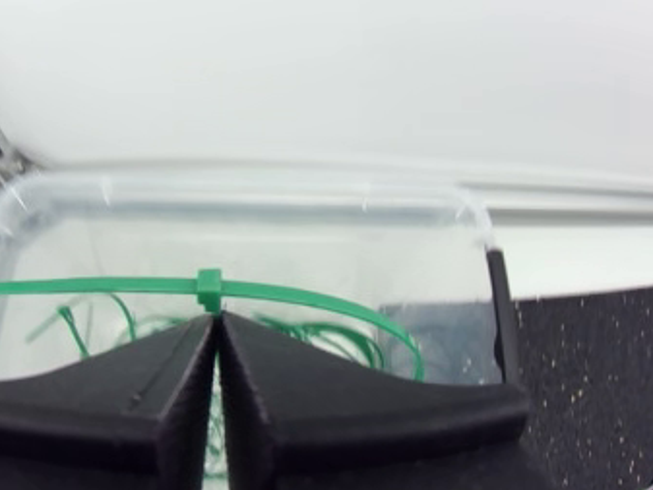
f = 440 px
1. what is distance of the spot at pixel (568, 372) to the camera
About 36.9 centimetres.
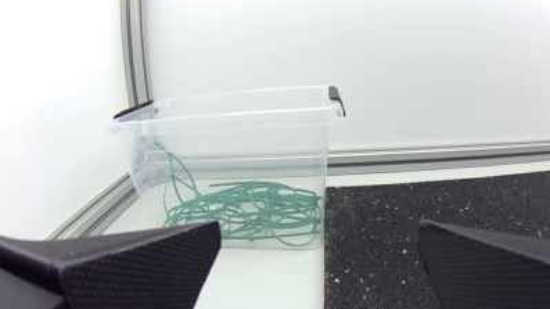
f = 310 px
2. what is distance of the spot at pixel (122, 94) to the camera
About 58.1 centimetres.
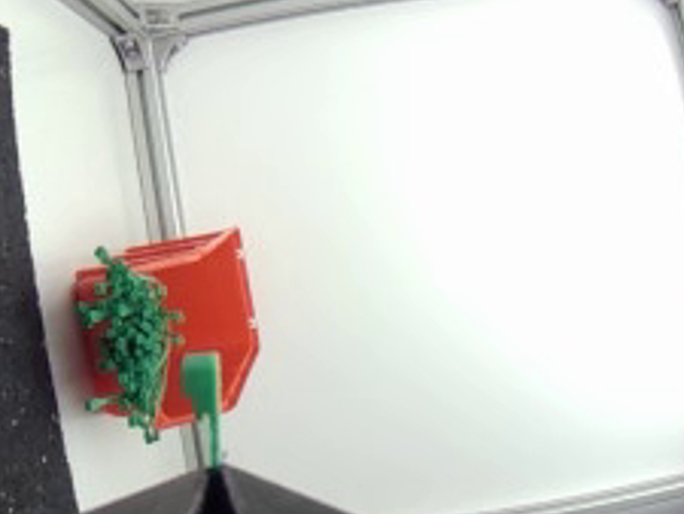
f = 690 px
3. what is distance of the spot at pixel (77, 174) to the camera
About 62.9 centimetres.
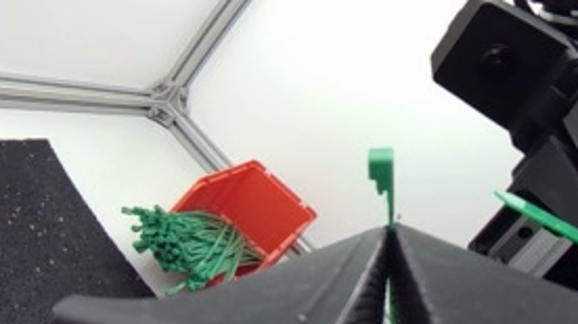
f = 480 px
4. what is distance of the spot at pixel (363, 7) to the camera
About 83.3 centimetres.
